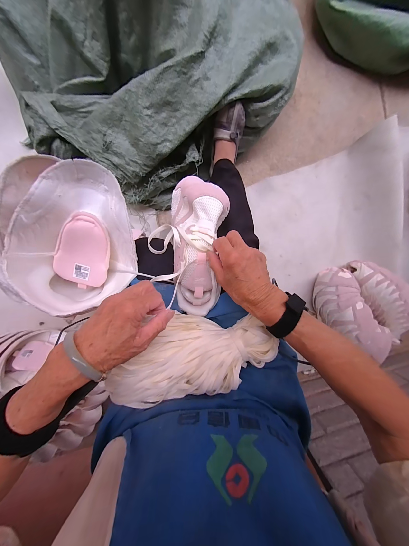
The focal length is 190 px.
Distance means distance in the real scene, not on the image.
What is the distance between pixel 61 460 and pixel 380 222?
4.811ft

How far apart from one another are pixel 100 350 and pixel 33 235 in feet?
0.697

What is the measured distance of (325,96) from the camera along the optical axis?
0.721m

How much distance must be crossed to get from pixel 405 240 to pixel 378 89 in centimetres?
60.5

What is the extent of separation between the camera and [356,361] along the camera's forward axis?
0.739 feet

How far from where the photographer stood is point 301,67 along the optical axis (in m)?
0.693

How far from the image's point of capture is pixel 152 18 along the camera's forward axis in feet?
1.479

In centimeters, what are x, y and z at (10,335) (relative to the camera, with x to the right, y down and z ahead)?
(-59.2, 19.0, 57.6)

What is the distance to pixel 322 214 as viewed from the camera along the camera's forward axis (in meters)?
0.730

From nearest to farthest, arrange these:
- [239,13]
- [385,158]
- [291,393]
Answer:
[291,393], [239,13], [385,158]

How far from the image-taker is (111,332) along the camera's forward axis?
0.659 feet

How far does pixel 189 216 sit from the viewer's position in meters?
0.348

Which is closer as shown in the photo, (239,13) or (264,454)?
(264,454)

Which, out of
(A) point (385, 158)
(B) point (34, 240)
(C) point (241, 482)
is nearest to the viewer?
(C) point (241, 482)

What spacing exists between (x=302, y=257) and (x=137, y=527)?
2.543 feet

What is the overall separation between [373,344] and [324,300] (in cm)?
18.8

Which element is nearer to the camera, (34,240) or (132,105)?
(34,240)

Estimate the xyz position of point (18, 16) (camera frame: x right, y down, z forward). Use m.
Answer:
(-0.442, -0.609, 0.450)

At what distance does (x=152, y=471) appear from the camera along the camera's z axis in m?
0.200

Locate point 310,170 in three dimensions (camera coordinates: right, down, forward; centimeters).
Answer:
(40.0, -38.8, 71.3)

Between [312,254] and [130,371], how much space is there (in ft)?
2.403

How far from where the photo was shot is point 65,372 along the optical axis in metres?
0.185

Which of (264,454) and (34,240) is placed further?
(34,240)
